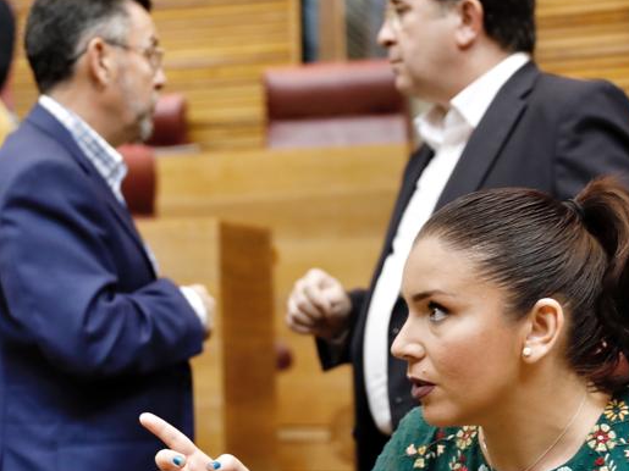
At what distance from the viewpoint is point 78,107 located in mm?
2148

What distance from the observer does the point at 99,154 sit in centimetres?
213

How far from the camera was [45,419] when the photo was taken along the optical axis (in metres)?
2.00

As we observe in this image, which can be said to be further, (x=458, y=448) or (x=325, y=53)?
(x=325, y=53)

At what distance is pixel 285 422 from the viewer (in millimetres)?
4251

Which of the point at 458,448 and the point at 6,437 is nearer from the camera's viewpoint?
the point at 458,448

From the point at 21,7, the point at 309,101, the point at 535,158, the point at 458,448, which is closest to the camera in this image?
the point at 458,448

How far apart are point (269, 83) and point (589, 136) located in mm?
3417

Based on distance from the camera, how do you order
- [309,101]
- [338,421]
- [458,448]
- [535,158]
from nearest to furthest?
1. [458,448]
2. [535,158]
3. [338,421]
4. [309,101]

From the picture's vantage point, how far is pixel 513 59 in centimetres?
213

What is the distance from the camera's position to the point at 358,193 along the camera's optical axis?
4.26 meters

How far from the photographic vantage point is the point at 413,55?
2138 mm

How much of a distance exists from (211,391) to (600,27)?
9.88 ft

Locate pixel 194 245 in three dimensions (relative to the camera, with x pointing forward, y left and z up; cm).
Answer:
(305, 25, -2)

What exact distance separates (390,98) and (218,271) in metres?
2.20

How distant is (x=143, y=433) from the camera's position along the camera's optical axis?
2033mm

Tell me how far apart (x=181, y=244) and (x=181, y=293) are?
0.96 metres

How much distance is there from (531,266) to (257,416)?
1920 mm

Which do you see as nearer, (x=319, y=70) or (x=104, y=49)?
(x=104, y=49)

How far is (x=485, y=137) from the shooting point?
2.02 metres

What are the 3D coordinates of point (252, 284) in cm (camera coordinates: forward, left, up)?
(327, 14, -11)

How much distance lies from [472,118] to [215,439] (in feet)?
3.71

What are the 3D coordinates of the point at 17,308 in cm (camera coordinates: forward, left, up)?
(196, 39, -10)
